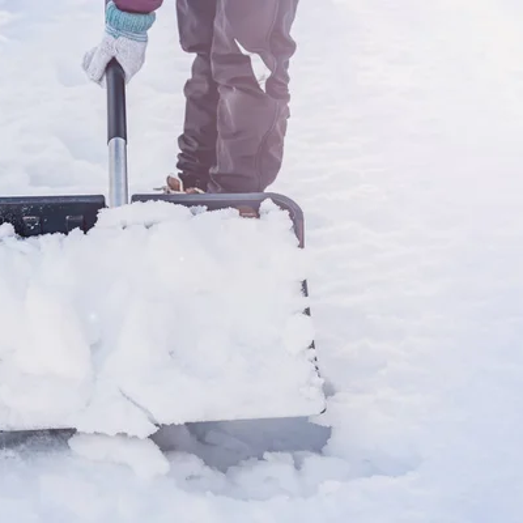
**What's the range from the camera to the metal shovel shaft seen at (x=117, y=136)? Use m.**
1.451 meters.

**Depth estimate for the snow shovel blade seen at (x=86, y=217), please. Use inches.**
55.9 inches.

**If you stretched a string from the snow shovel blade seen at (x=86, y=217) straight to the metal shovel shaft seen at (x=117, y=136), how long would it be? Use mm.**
124 millimeters.

